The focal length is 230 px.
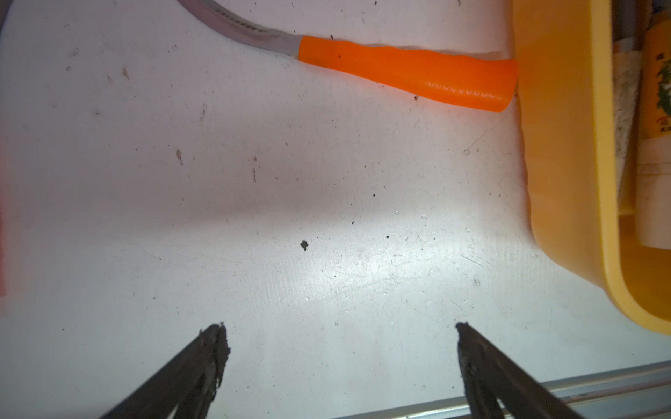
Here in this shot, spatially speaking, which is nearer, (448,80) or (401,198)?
(448,80)

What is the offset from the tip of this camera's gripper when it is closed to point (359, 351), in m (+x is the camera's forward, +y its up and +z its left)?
(0.108, -0.067, -0.020)

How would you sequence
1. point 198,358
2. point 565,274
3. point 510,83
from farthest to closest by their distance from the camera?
point 565,274 > point 510,83 > point 198,358

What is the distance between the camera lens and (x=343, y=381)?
20.7 cm

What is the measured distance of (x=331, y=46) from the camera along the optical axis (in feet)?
0.520

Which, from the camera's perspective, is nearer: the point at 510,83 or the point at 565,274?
the point at 510,83

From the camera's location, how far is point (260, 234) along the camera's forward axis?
185 millimetres

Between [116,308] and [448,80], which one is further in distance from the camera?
[116,308]

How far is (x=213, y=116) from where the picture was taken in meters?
0.171

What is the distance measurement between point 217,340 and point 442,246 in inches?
6.56

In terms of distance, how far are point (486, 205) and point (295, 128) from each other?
15.8 centimetres

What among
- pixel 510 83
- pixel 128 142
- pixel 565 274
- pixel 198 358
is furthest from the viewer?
pixel 565 274

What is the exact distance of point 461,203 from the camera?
18.5cm

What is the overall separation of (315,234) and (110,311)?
0.179 m

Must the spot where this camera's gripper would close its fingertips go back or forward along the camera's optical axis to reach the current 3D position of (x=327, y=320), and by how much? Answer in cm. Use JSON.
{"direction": "forward", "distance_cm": 10.3}

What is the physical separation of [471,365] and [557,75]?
148 millimetres

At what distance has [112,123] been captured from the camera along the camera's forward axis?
0.170 meters

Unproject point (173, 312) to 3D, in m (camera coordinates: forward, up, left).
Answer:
(0.194, -0.082, 0.134)

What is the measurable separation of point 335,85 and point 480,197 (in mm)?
137

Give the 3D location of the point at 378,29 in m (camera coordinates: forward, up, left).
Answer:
(0.166, 0.117, -0.030)

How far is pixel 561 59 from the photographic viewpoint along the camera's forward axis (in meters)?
0.124

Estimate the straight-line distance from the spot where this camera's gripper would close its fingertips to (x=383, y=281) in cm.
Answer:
10.6

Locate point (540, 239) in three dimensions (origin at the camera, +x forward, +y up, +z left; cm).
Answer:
(17.3, -2.3, -15.1)

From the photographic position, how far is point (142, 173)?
0.176m

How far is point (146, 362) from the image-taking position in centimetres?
20.0

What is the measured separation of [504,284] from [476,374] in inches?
5.78

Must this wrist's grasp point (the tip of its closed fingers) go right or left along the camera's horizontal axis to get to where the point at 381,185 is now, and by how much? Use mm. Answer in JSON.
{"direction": "right", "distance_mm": 36}
